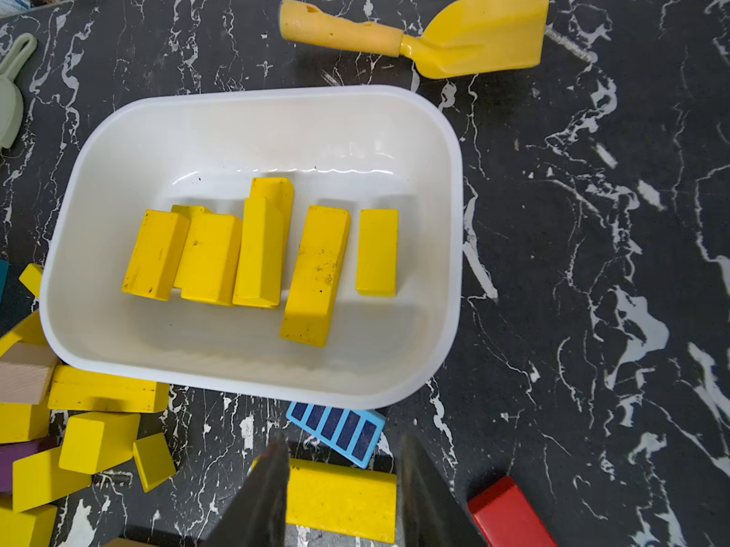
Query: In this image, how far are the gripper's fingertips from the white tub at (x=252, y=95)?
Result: 189 millimetres in a straight line.
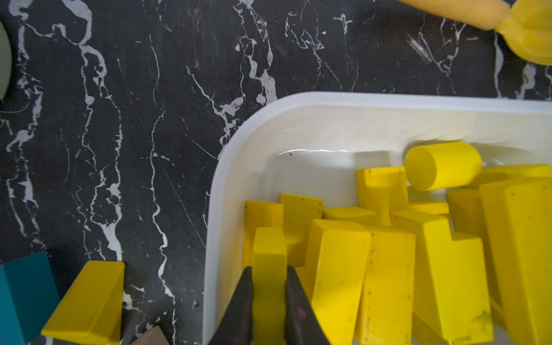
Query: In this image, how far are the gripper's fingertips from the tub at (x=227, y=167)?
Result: 55 millimetres in a straight line.
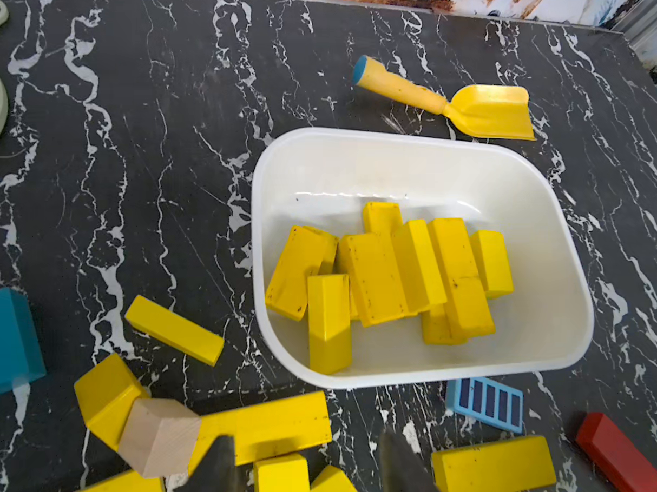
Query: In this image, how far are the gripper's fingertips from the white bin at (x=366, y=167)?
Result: 225 millimetres in a straight line.
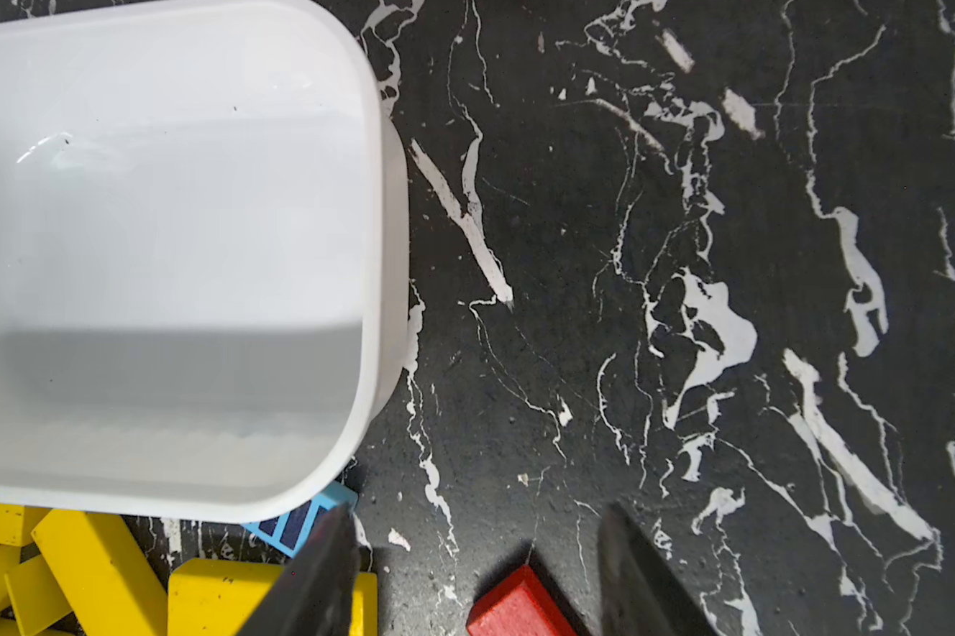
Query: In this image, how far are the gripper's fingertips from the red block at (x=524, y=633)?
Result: 118 millimetres in a straight line.
